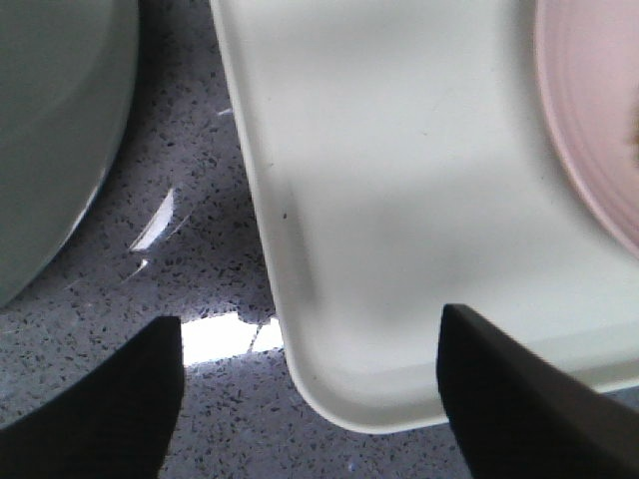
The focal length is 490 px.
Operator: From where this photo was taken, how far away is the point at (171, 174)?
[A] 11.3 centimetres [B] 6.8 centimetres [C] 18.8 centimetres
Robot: [C]
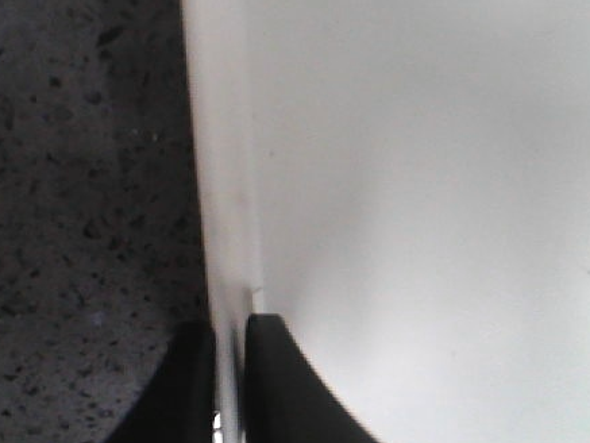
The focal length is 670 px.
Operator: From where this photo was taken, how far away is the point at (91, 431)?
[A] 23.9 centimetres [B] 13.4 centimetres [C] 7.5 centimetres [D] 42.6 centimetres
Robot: [B]
